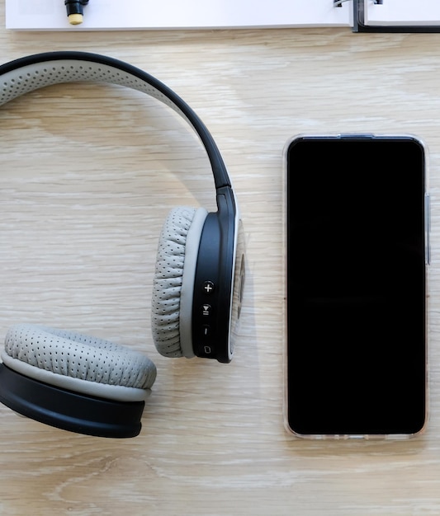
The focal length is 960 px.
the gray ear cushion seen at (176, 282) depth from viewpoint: 18.2 inches
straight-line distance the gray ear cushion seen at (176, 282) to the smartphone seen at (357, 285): 4.6 inches
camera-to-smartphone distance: 20.7 inches
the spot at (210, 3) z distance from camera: 20.8 inches
